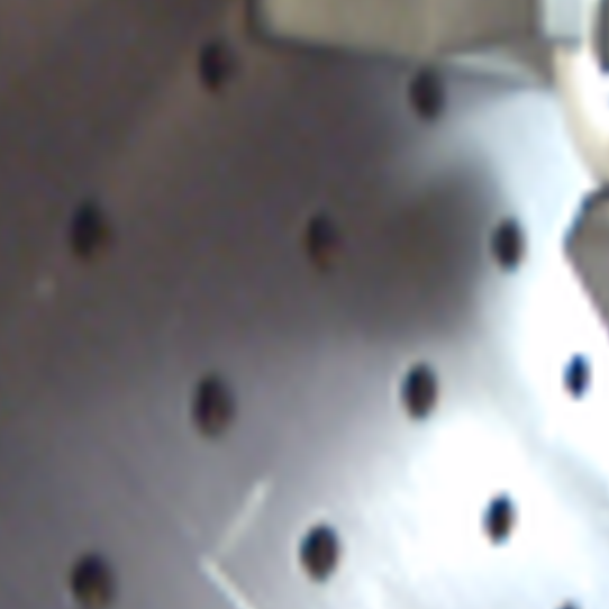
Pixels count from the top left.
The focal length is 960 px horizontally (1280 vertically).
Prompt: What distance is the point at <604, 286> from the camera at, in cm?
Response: ~12.7 cm.

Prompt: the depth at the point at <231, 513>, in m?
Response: ~0.132 m.

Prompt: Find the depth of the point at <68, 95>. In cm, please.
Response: ~11.8 cm.

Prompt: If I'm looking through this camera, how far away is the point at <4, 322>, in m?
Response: ~0.116 m.

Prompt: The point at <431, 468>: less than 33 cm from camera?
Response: Yes.

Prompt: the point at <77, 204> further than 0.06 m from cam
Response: Yes.

